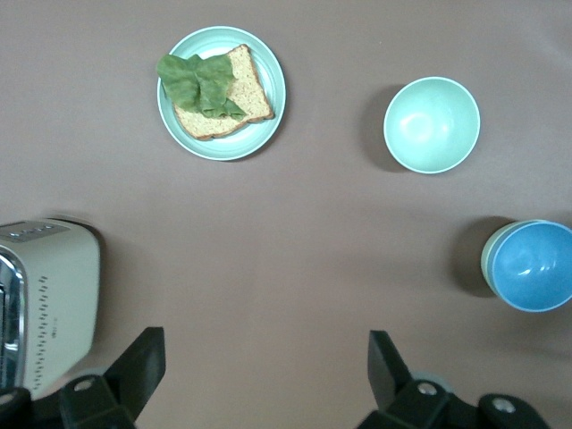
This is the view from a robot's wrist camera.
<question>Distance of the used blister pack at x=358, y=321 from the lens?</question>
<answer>not in the image</answer>
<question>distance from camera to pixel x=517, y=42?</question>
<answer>20 inches</answer>
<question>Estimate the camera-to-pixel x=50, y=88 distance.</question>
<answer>22 inches</answer>
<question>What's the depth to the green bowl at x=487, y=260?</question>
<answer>20 inches</answer>
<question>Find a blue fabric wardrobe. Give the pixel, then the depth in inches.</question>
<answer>no blue fabric wardrobe in view</answer>
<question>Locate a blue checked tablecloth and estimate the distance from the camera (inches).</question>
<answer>not in the image</answer>
